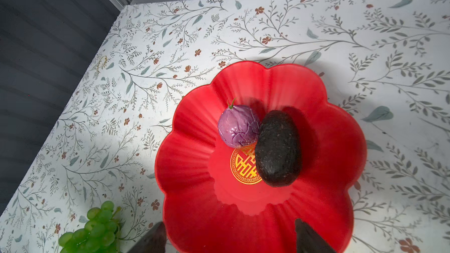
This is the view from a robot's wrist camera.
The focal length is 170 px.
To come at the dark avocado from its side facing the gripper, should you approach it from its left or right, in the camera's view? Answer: Left
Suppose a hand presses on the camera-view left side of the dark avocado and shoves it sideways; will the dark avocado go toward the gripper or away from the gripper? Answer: Away from the gripper
